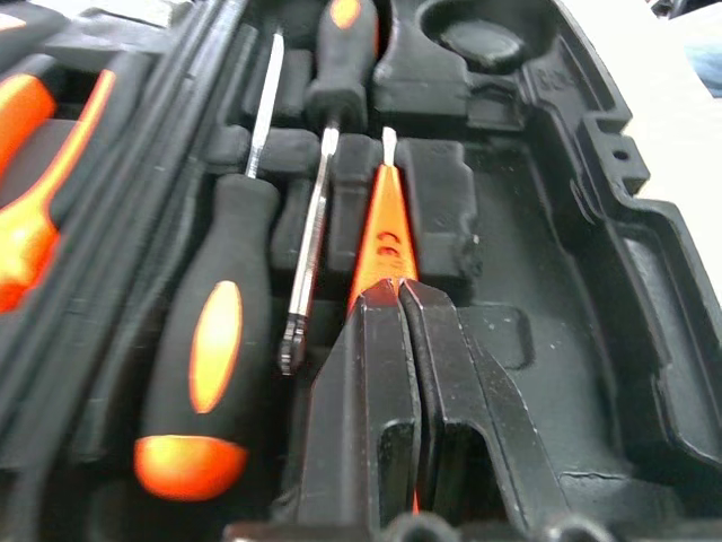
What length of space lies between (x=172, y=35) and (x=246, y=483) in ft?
0.558

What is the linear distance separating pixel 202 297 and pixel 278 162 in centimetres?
5.3

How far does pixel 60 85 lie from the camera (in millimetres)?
161

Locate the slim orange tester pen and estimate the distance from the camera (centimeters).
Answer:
[384,225], 12.1 centimeters

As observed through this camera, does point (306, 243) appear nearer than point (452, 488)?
No

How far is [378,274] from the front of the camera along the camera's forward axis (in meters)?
0.134

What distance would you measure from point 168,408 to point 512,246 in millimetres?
106

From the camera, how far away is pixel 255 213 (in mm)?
122

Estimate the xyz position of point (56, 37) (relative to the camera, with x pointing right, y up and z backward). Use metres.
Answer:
(-0.119, 0.092, -0.172)

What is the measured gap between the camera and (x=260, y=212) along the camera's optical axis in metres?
0.123

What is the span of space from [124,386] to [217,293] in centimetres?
2.8

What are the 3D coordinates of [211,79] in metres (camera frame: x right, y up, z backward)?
(-0.052, 0.066, -0.152)

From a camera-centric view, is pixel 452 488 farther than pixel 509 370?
No

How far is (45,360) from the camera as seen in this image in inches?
3.60

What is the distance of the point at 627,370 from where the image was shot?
0.371 feet

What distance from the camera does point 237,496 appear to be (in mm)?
94

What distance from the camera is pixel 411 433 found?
0.060 m

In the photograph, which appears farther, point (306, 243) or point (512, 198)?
point (512, 198)
